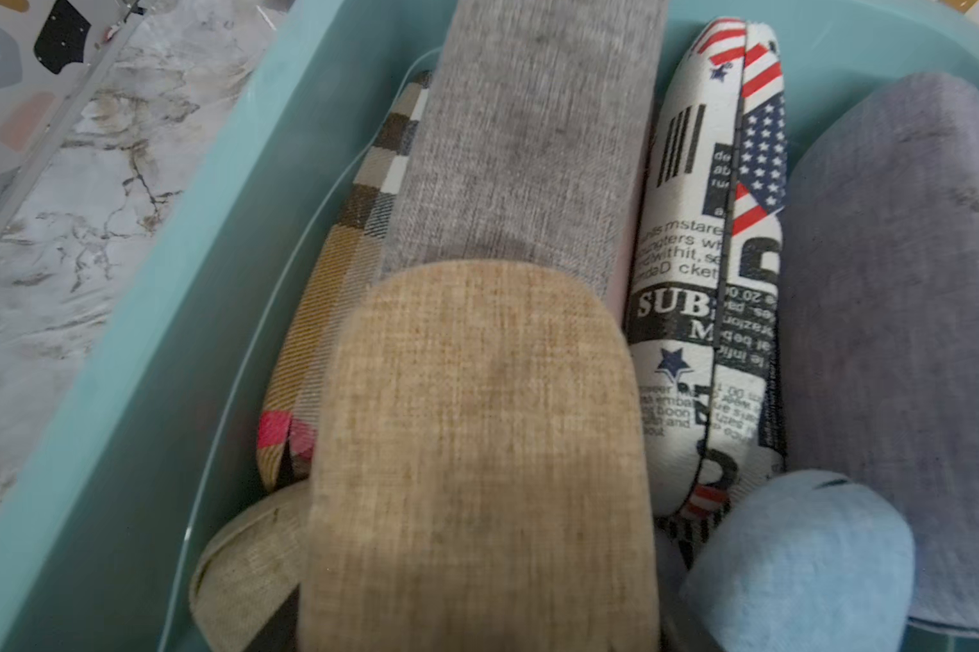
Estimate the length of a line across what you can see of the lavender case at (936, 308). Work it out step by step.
True span ≈ 15.3 cm
Endpoints: (931, 72), (944, 632)
Span in the image = √((944 - 931)² + (632 - 72)²) = 560 px
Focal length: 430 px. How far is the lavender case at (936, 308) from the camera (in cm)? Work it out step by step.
Depth = focal length × true span / span in the image = 430 × 15.3 / 560 = 11.7 cm
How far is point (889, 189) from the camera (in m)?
0.129
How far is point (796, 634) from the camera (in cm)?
8.2
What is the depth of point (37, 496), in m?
0.080
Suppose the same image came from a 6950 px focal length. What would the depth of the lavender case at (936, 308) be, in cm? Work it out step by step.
Depth = focal length × true span / span in the image = 6950 × 15.3 / 560 = 189.9 cm
